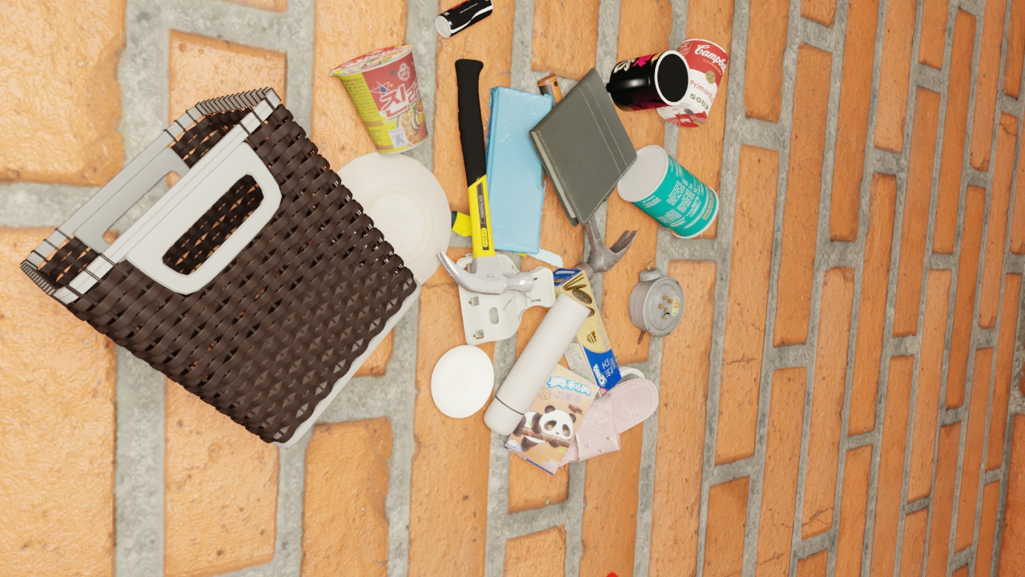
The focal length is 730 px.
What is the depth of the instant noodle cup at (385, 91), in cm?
90.7
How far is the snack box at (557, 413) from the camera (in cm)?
112.2
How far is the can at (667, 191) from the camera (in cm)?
121.2
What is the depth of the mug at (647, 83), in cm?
115.2
